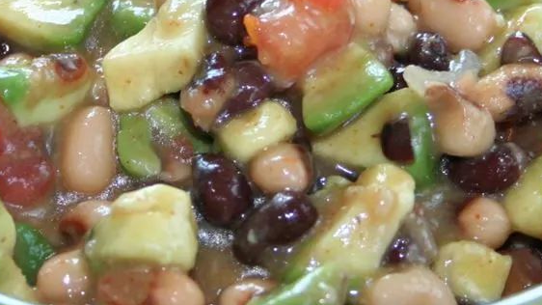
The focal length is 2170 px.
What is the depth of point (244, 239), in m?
0.260
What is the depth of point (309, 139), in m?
0.271
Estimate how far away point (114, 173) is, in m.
0.273
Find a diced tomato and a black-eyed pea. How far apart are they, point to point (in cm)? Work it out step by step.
Diced tomato: at (304, 20), depth ≈ 26.7 cm
Black-eyed pea: at (405, 297), depth ≈ 25.0 cm
Difference across the image ≈ 3.4 cm
Depth difference = 26.7 - 25.0 = 1.7 cm
Distance = √(difference across the image² + depth difference²) = √(3.4² + 1.7²) = 3.8 cm
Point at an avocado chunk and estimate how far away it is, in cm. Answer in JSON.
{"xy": [162, 48], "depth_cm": 26.9}
